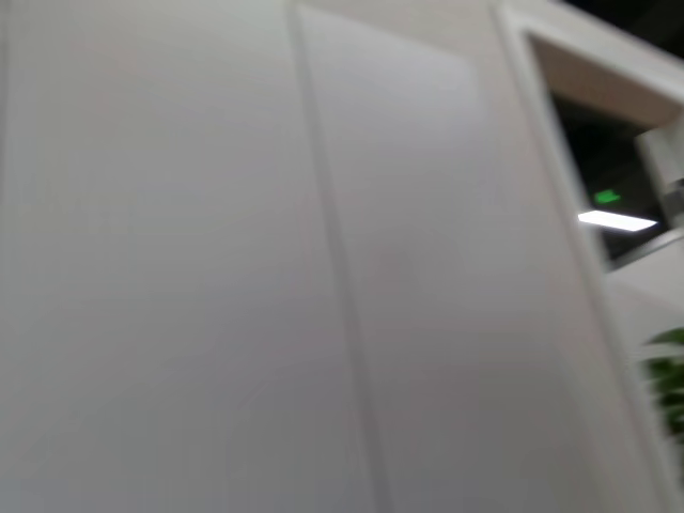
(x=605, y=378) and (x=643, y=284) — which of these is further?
(x=643, y=284)

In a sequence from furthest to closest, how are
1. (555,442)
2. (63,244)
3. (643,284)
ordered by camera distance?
(643,284) > (555,442) > (63,244)

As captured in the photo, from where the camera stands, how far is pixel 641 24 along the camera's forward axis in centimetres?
245.2

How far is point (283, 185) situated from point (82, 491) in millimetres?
330

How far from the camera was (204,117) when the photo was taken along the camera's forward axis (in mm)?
636

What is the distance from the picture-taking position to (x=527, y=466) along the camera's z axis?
0.697 metres

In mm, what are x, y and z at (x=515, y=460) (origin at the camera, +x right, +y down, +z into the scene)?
(176, 214, 691)

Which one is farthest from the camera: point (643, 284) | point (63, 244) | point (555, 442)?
point (643, 284)

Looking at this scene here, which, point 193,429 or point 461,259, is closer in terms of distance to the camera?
point 193,429

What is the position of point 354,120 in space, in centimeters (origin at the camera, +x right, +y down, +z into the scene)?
(0.6, -15.7, 73.8)

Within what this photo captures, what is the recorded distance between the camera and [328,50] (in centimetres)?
75.4

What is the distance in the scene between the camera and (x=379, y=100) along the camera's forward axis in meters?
0.770

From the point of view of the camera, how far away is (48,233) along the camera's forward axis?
20.66 inches

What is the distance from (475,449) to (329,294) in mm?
220

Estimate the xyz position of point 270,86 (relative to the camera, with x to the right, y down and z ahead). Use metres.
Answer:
(-0.083, -0.183, 0.691)

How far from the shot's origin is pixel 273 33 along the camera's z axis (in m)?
0.719

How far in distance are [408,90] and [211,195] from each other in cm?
31.8

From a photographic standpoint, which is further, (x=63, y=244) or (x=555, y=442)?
(x=555, y=442)

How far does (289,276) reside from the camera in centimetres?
62.5

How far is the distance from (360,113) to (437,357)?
0.290 m

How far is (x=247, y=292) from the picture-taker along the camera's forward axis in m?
0.596

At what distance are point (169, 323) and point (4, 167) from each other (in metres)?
0.179

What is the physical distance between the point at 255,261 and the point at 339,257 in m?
0.094
